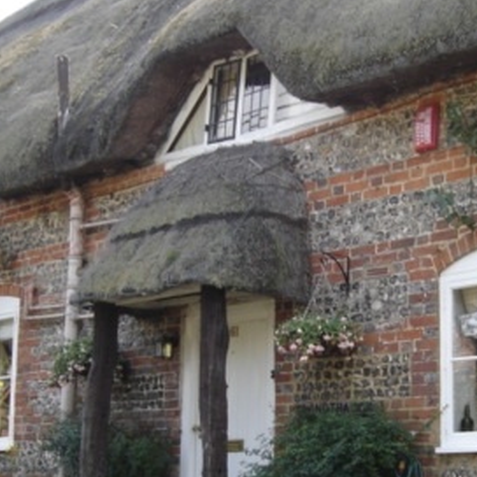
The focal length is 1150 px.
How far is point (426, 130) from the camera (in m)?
8.52
